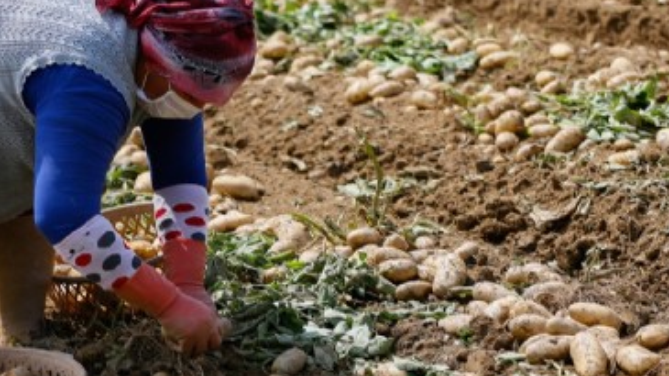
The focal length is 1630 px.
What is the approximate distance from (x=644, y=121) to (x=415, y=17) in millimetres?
1494

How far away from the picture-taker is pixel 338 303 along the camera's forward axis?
3662 mm

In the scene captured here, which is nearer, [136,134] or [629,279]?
[629,279]

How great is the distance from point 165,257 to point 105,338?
0.85 ft

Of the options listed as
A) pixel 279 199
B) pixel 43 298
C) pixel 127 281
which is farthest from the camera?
pixel 279 199

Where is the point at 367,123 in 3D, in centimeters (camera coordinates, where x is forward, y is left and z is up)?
(492, -10, 19)

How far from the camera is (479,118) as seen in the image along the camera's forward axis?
4827mm

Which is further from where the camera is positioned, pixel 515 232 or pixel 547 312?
pixel 515 232

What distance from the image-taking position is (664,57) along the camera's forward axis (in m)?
5.15

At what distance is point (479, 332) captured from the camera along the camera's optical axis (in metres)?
3.46

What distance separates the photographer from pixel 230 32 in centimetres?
317

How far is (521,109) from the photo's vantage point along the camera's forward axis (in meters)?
4.85

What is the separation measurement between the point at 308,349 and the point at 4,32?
36.4 inches

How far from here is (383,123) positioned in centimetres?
490

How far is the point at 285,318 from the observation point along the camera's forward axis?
3583mm

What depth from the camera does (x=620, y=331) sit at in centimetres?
348

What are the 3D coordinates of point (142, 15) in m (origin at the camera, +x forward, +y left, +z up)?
(3.22, 0.38, 0.34)

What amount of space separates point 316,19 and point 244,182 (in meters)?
1.47

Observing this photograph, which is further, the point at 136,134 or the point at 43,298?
the point at 136,134

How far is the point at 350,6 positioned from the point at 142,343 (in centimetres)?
273

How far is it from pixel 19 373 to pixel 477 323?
96 centimetres

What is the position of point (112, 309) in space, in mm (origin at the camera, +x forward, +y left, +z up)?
(3745, 512, -280)

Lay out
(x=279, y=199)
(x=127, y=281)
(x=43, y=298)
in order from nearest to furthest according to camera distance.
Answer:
(x=127, y=281)
(x=43, y=298)
(x=279, y=199)
